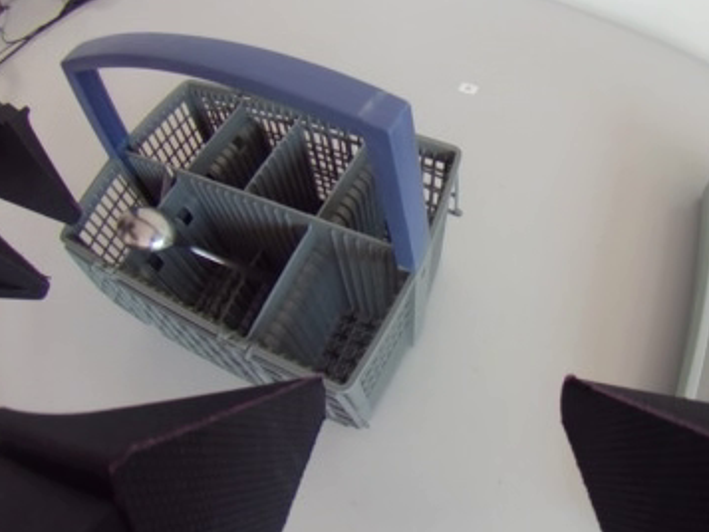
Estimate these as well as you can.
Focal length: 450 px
depth reading for the spot at pixel x=169, y=8:
61.6 centimetres
the spoon at pixel x=149, y=235 camera distance:
25.4 centimetres
the basket at pixel x=328, y=314 z distance from camera:
29.2 centimetres
the spot at pixel x=656, y=481 depth value:
6.0 centimetres
Euclidean the basket at pixel x=328, y=314–the spot at pixel x=656, y=481:
24.2 centimetres
